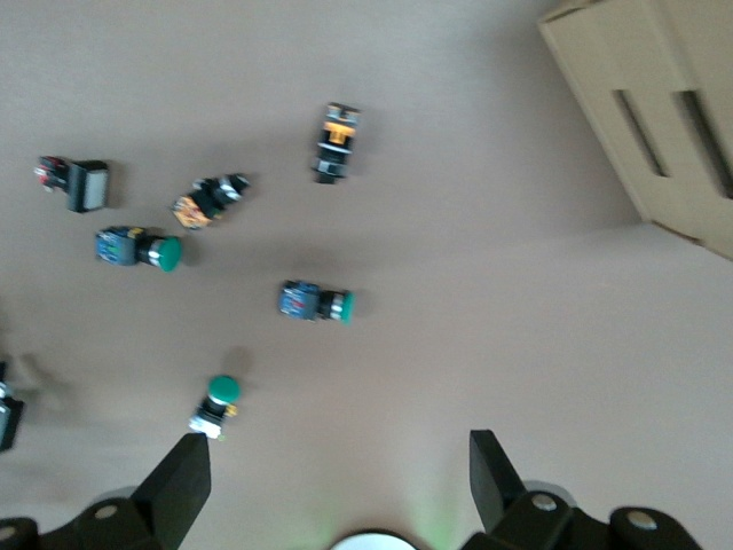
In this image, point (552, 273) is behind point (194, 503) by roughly 14.5 inches.
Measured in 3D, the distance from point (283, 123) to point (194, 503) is 14.9 inches.
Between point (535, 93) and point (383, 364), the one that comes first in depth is point (535, 93).
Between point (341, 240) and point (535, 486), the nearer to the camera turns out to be point (341, 240).
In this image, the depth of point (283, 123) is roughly 17.3 inches.
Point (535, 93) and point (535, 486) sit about 20.5 inches from each other.
